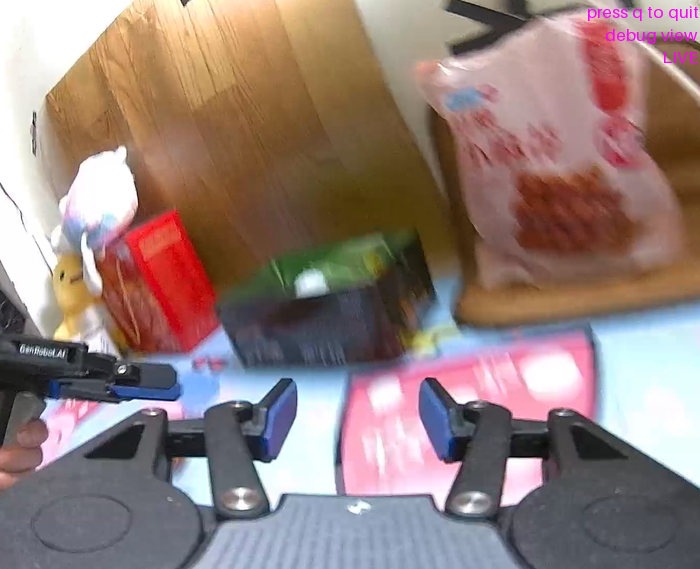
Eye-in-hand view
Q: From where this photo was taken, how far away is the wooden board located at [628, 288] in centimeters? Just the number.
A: 26.6
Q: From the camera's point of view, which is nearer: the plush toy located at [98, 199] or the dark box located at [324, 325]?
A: dark box
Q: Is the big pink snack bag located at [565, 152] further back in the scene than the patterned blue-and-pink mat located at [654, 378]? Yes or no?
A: yes
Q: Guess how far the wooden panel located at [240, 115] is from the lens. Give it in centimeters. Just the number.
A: 46.9
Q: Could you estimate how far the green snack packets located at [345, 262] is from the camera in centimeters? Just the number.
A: 44.9
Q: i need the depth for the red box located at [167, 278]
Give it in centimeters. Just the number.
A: 51.9
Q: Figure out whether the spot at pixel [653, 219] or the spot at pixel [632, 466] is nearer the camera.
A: spot at pixel [632, 466]
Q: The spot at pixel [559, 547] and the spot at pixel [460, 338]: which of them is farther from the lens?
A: spot at pixel [460, 338]
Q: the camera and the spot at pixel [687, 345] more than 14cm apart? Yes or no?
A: yes
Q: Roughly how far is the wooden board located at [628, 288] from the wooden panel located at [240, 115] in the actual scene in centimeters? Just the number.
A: 48.3
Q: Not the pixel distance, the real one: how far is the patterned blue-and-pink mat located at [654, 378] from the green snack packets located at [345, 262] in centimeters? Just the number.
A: 33.9
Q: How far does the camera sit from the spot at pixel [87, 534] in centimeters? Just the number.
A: 3.9
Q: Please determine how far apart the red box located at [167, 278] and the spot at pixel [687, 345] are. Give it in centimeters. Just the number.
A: 59.7
